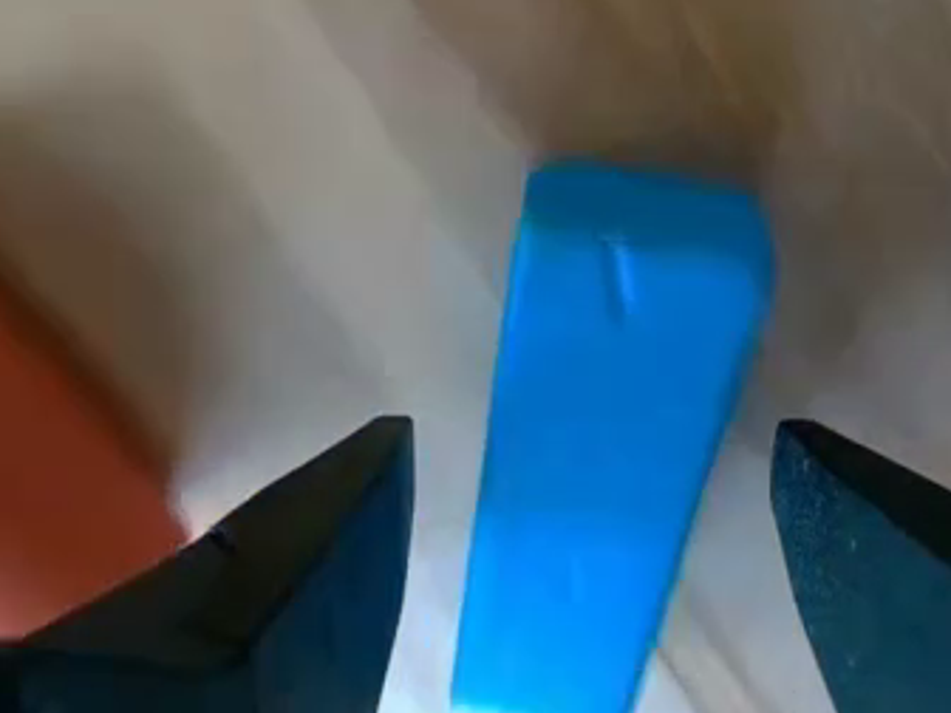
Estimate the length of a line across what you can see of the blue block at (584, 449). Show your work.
Real span ≈ 2.2 cm
Opposite edges: (491, 429), (706, 477)
Span in pixels = √((706 - 491)² + (477 - 429)²) = 220 px
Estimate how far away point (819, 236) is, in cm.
9.5
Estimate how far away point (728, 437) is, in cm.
10.8
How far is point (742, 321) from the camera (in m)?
0.083
